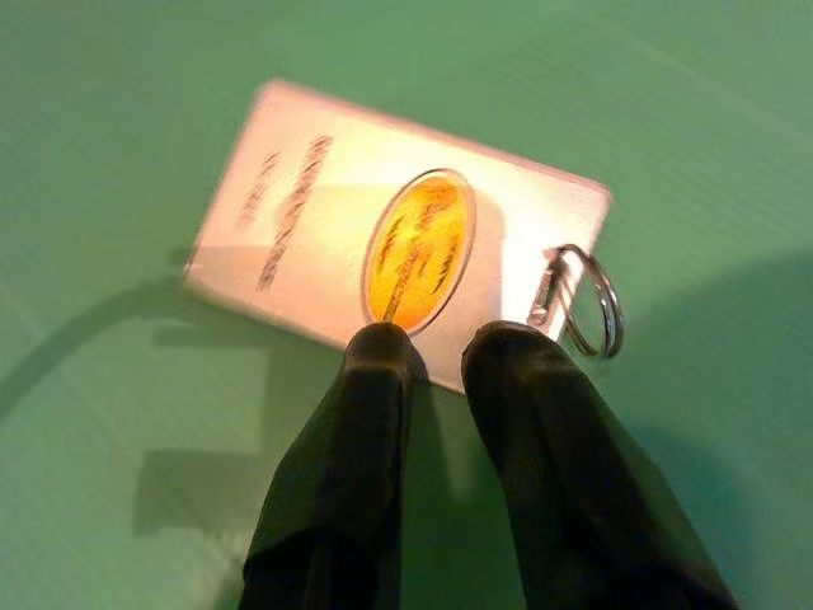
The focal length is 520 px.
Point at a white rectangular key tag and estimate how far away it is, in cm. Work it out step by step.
Location: (393, 234)
Opposite edges: (365, 325), (435, 132)
Size in pixels = √((435 − 365)² + (325 − 132)²) = 205 px
Physical size ≈ 4.6 cm
Depth = focal length × physical size ÷ size in pixels = 520 × 4.6 ÷ 205 = 11.7 cm
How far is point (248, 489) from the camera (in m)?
0.105
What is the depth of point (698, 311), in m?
0.107
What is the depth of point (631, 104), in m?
0.122
